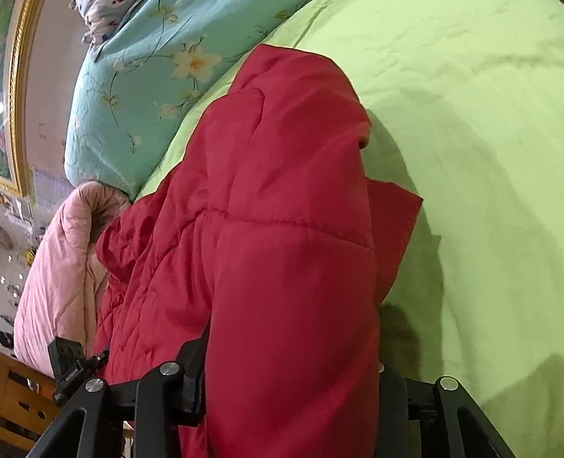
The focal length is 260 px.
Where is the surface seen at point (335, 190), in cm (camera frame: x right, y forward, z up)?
(1.8, 8.5, 1.3)

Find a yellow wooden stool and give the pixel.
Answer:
[12, 405]

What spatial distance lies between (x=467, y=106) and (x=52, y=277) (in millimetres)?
955

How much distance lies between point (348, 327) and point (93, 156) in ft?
2.815

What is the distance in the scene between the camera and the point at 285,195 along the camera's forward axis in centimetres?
8.6

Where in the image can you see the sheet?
(498,149)

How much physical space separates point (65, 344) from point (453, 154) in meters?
0.581

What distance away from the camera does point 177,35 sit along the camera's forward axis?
0.377 meters

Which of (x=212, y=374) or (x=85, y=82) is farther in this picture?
(x=85, y=82)

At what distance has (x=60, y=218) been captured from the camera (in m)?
0.679

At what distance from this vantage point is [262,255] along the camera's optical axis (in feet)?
0.258

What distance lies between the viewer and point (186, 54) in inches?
16.44

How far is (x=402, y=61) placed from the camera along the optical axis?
0.193m

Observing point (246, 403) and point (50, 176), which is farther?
point (50, 176)

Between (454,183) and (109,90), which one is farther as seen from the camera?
(109,90)

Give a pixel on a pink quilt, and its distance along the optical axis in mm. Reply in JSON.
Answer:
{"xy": [55, 273], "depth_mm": 571}

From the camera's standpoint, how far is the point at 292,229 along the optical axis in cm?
7.8

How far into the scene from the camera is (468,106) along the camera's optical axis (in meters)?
0.132

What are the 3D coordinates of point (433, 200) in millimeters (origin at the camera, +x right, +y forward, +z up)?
(90, 138, 18)

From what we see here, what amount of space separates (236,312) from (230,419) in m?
0.033
